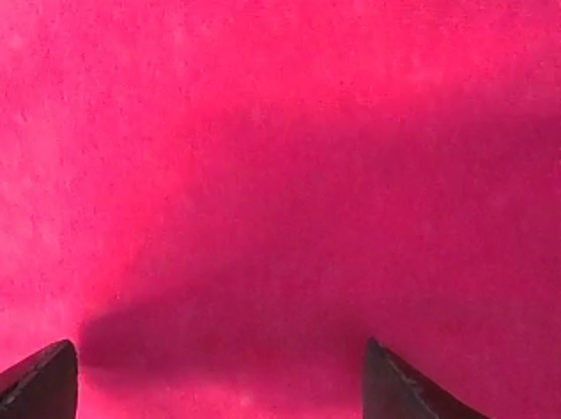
In this image, the depth of the point at (x=413, y=273) is roughly 143 mm.
Of the point at (x=209, y=50) and the point at (x=446, y=416), the one farther from the camera is the point at (x=209, y=50).
For the point at (x=416, y=407) versus the point at (x=119, y=34), the deeper object is the point at (x=119, y=34).
The real-world distance between the point at (x=413, y=273) and the point at (x=209, y=50) is approximately 60 mm.
The estimated distance from the point at (x=119, y=34) to the point at (x=446, y=416) is 89 mm.
Looking through the camera, the point at (x=184, y=253) is about 144 mm away.
